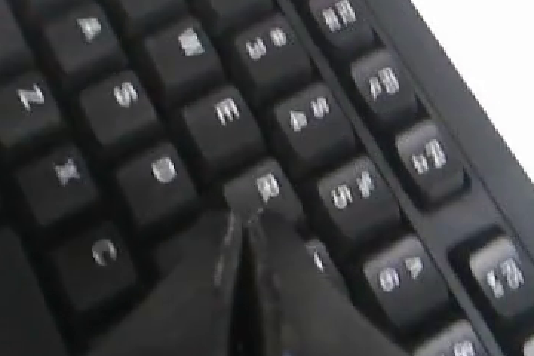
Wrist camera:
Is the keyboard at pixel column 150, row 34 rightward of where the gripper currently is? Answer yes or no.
No.
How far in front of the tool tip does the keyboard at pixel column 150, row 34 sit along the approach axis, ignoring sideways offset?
2.6in.
